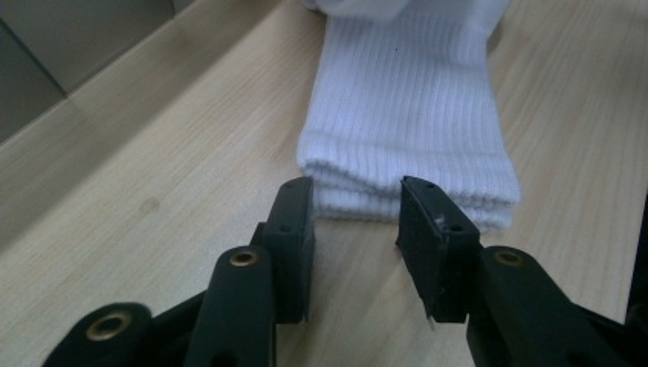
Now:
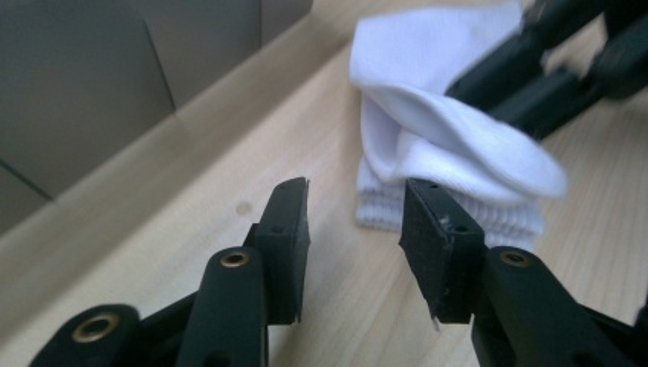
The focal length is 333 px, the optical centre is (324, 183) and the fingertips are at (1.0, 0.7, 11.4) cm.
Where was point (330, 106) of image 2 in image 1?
[261, 73]
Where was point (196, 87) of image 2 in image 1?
[90, 64]
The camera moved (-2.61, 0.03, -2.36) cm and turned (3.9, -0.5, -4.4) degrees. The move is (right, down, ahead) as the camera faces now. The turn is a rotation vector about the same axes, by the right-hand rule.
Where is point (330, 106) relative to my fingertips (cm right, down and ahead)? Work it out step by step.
In image 1: (261, 73)
Lens distortion: small
Without the rotation = (261, 73) rotated by (-3.9, 0.5, 4.4) degrees = (273, 93)
Shift in x = 273 - 330 = -57 px
Pixels from centre = 273 - 324 = -51 px
Depth = (focal length * move right - pixels from centre * move ahead) / shift = (333 * (-2.61) - (-51) * (-2.36)) / (-57) = (-869.13 - 120.36) / (-57) = -989.49 / (-57) = 17.4 cm
Right of the camera = (x - centre x) * depth / focal length = (330 - 324) * 17.4 / 333 = 0.3 cm
Down from the camera = (y - centre y) * depth / focal length = (106 - 183) * 17.4 / 333 = -4.0 cm
From the fingertips = (right, down, depth) - fingertips = (0.3, -4.0, 17.4) - (1.0, 0.7, 11.4) = (-0.7, -4.7, 6.0) cm
Would closing now pinch that exact spot? no
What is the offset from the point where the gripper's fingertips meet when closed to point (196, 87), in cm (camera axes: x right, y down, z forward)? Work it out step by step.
In image 1: (90, 64)
Lens distortion: small
Without the rotation = (90, 64) rotated by (-3.9, 0.5, 4.4) degrees = (108, 73)
Shift in x = 108 - 196 = -88 px
Pixels from centre = 108 - 324 = -216 px
Depth = (focal length * move right - pixels from centre * move ahead) / shift = (333 * (-2.61) - (-216) * (-2.36)) / (-88) = (-869.13 - 509.76) / (-88) = -1378.89 / (-88) = 15.7 cm
Right of the camera = (x - centre x) * depth / focal length = (196 - 324) * 15.7 / 333 = -6.0 cm
Down from the camera = (y - centre y) * depth / focal length = (87 - 183) * 15.7 / 333 = -4.5 cm
From the fingertips = (right, down, depth) - fingertips = (-6.0, -4.5, 15.7) - (1.0, 0.7, 11.4) = (-7.0, -5.2, 4.3) cm
Would closing now pinch that exact spot? no
